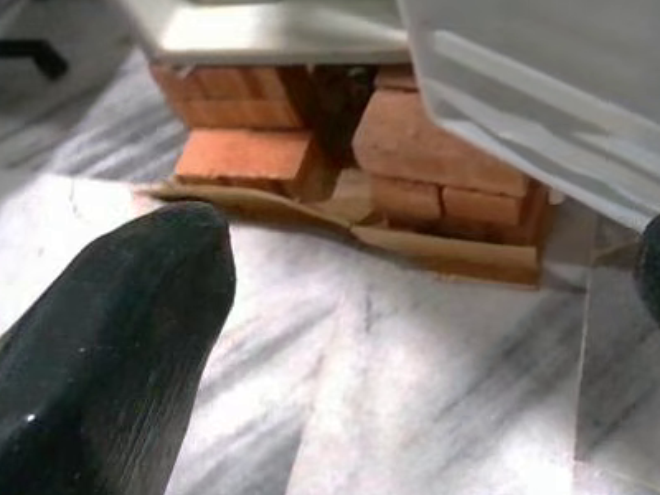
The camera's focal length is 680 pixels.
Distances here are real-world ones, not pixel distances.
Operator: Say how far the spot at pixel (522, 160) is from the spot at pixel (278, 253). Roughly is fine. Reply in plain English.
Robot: roughly 46 centimetres
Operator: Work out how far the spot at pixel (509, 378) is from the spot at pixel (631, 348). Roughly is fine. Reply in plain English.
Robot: My estimate is 15 centimetres.
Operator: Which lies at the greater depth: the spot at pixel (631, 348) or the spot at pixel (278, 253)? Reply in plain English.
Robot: The spot at pixel (278, 253) is deeper.
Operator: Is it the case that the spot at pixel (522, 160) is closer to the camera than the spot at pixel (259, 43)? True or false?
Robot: True
